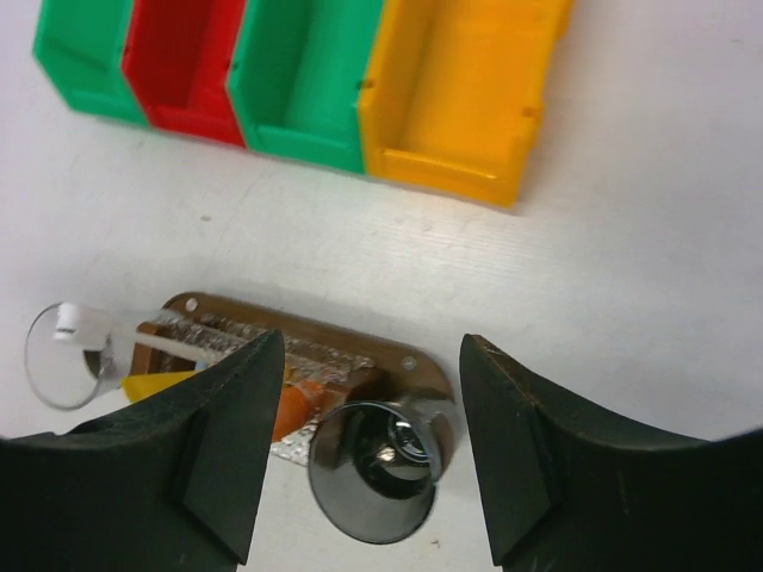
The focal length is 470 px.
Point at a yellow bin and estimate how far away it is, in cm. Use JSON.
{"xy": [451, 106], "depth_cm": 39.1}
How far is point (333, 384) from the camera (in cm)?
31.9
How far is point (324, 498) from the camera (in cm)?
28.2
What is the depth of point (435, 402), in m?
0.343
